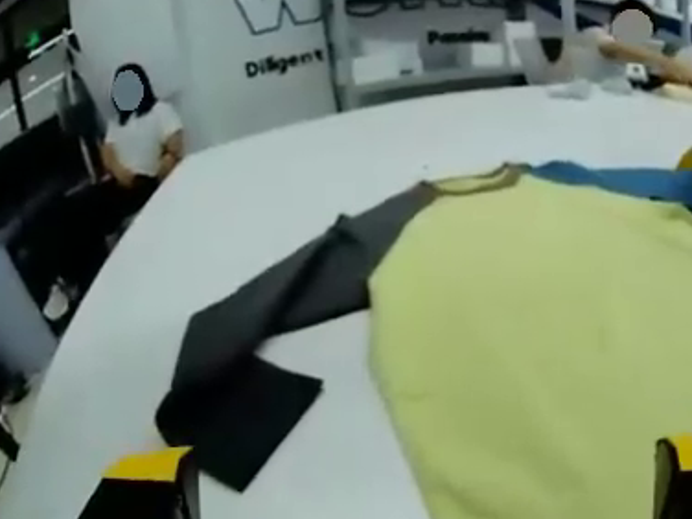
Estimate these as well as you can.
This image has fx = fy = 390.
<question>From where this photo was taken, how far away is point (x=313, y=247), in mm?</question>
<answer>366</answer>
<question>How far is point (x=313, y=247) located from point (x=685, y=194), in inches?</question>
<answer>16.9</answer>
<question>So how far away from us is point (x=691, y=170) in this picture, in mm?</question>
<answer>349</answer>
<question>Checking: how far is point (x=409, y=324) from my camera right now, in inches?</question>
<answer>10.3</answer>
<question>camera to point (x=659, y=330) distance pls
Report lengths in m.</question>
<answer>0.196</answer>
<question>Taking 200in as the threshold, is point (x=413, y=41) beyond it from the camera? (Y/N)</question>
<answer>N</answer>
